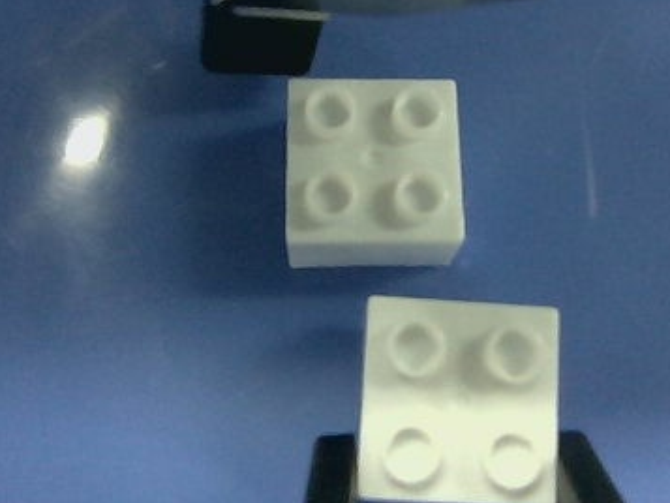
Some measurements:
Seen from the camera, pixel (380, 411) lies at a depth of 14 cm.
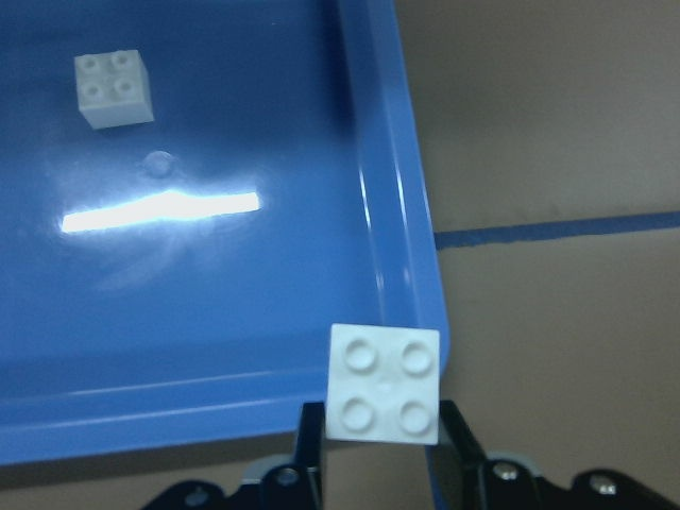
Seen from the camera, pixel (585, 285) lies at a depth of 27 cm.
